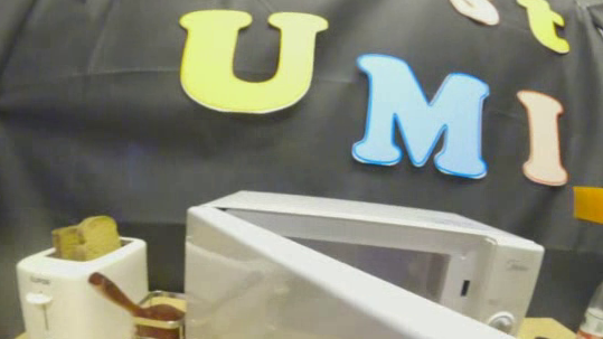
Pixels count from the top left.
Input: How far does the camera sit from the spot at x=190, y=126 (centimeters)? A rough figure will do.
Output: 77
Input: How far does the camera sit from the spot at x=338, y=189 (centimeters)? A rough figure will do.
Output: 82
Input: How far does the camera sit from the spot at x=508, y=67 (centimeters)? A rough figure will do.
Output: 91
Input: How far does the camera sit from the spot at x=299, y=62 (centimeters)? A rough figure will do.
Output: 83
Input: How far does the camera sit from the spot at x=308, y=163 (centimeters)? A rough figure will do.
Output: 81
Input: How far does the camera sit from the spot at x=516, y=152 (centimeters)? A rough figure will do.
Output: 88
